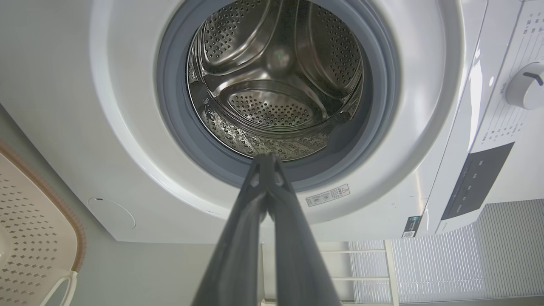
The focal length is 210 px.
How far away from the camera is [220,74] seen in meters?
0.679

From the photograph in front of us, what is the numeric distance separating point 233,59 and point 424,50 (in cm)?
52.3

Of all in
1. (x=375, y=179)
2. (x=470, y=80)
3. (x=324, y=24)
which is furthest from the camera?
(x=324, y=24)

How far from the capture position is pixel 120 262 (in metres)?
0.564

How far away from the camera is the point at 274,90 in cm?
69.4

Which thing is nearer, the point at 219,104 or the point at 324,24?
the point at 324,24

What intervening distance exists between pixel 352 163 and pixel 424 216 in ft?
0.616

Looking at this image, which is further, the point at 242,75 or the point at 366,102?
the point at 242,75

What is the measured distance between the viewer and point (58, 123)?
341mm

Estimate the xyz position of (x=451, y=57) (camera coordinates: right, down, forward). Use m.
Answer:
(0.221, -0.110, 0.247)

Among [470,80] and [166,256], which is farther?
[166,256]

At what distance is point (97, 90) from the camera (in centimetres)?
30.0

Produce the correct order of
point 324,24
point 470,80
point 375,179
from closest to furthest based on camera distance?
point 470,80 → point 375,179 → point 324,24

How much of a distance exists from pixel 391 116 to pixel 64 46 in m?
0.466

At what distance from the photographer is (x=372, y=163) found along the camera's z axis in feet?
1.153

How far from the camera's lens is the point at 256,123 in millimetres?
766

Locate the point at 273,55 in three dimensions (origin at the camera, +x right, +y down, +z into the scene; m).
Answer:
(0.007, -0.279, 0.632)

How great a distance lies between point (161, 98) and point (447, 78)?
1.313 feet

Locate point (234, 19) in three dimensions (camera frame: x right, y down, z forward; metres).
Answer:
(-0.104, -0.369, 0.599)

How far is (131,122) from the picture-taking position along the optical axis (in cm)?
34.6

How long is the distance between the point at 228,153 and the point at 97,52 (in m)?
0.257

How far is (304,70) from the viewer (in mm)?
649

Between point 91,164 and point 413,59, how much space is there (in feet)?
1.814
